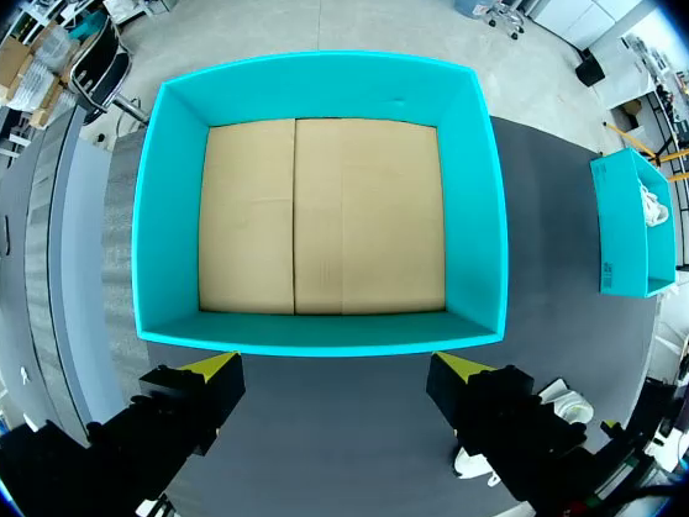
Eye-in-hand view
As for the spot at pixel (277, 378) and the shoebox located at (476, 202), the farther away is the spot at pixel (277, 378).
A string stretched from the spot at pixel (277, 378) to the spot at pixel (361, 244) would measure 22.7 centimeters.
The real-world distance between the spot at pixel (489, 94) and the spot at pixel (476, 127) is approximately 141.4 centimeters.
Straight-line distance, the shoebox located at (476, 202) to the spot at pixel (278, 244): 25.0 centimeters.
The scene depth at the spot at pixel (489, 94) is 113.7 centimeters.
The estimated depth of the spot at pixel (215, 174) from the camera is 33.6 centimeters.
Along the camera's viewing axis, the spot at pixel (476, 127) is 23.5 centimeters out.
The scene depth at the spot at pixel (361, 244) is 34.4 centimeters.
